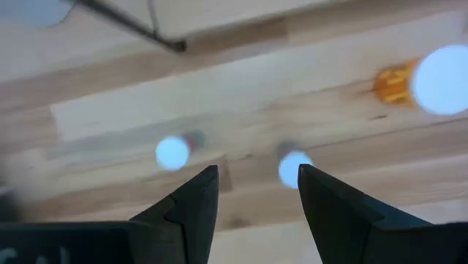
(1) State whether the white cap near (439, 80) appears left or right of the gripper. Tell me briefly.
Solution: I'd say right.
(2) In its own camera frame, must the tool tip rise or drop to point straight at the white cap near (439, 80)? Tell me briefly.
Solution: Up, in its own frame.
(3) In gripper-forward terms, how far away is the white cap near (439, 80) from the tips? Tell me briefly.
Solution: 6.1 cm forward.
